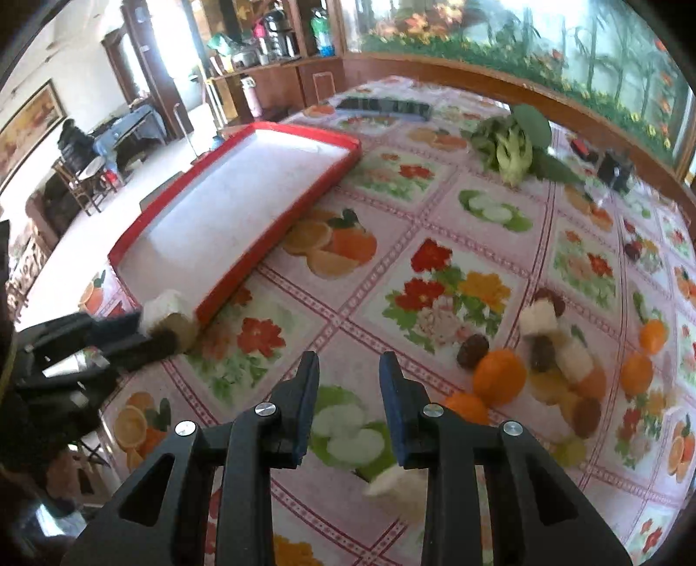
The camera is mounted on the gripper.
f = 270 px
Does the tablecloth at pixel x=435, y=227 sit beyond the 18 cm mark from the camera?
Yes.
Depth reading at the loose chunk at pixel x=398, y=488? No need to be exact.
13 cm.
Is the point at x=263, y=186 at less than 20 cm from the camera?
No.
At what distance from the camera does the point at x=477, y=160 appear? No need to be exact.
29 cm.
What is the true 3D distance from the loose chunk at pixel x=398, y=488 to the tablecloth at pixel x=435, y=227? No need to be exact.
21 cm.
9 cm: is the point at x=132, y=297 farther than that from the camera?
Yes.
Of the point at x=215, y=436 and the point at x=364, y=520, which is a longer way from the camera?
The point at x=364, y=520.
